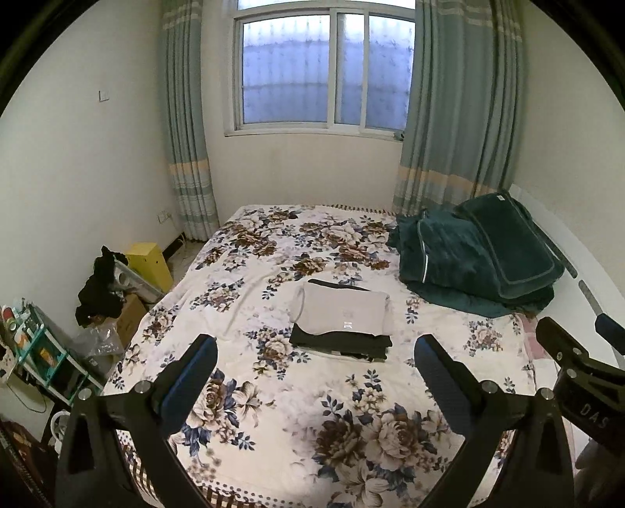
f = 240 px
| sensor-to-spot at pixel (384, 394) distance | 0.56 meters. |
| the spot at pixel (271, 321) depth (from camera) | 0.77 meters. |
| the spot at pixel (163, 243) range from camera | 2.02 meters. |
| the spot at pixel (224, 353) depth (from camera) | 0.65 meters. |
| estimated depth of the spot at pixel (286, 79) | 1.67 meters. |
